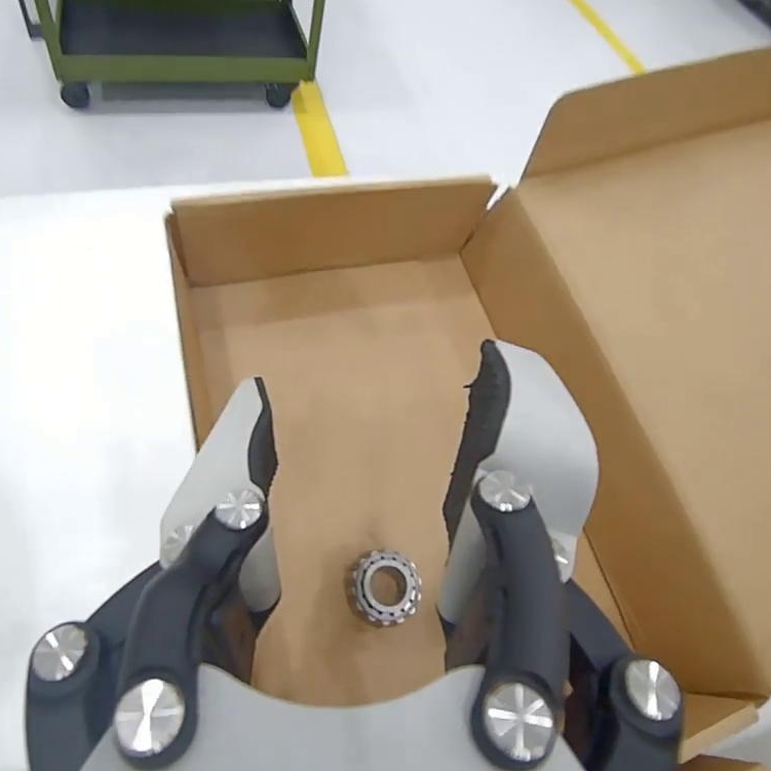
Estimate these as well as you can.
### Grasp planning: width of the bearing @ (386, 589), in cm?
The bearing @ (386, 589): about 3.7 cm.

